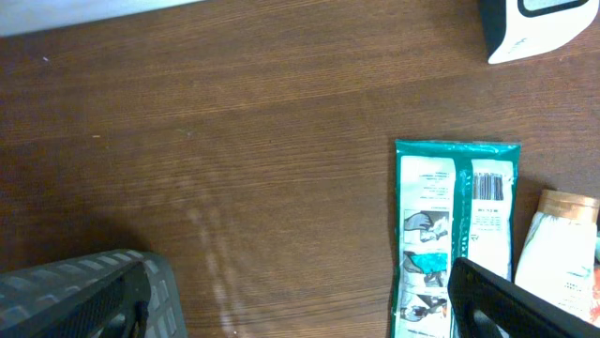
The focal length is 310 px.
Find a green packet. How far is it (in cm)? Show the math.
Position in the image: (457, 176)
Opposite edges: (396, 238), (510, 242)
Apparent span = sqrt((510 - 396)^2 + (242 - 238)^2) = 114 px
True span ≈ 12.9 cm
Distance from the camera = focal length * true span / apparent span = 310 * 12.9 / 114 = 35.1 cm
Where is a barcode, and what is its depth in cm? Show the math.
Position in the image: (486, 181)
Opposite edges: (474, 186), (502, 187)
Apparent span = sqrt((502 - 474)^2 + (187 - 186)^2) = 28 px
True span ≈ 3.2 cm
Distance from the camera = focal length * true span / apparent span = 310 * 3.2 / 28 = 35.4 cm
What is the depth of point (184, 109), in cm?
38.9
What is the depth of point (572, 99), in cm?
36.0
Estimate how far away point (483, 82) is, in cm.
36.7
